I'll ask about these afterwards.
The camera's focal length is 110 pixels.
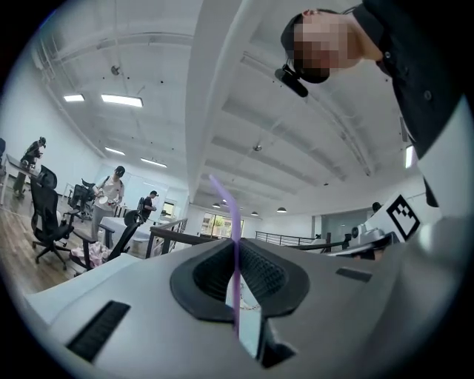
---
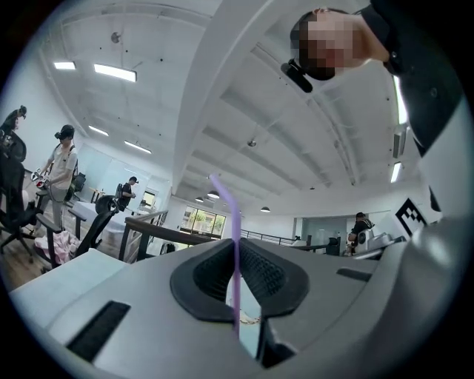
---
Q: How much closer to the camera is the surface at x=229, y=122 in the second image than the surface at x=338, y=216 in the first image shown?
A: 2.11 metres
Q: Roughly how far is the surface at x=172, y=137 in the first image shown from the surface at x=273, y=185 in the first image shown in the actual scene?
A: around 5.05 metres
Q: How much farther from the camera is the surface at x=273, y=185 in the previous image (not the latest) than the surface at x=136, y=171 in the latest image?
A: 1.88 metres
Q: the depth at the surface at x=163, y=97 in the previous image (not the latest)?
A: around 2.00 metres
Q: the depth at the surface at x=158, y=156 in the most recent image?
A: around 4.45 metres
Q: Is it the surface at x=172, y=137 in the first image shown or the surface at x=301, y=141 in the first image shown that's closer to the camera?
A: the surface at x=301, y=141 in the first image shown
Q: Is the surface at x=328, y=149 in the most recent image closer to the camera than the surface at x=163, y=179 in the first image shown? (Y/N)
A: Y
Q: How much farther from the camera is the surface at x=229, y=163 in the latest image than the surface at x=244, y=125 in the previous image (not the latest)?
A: 1.87 metres
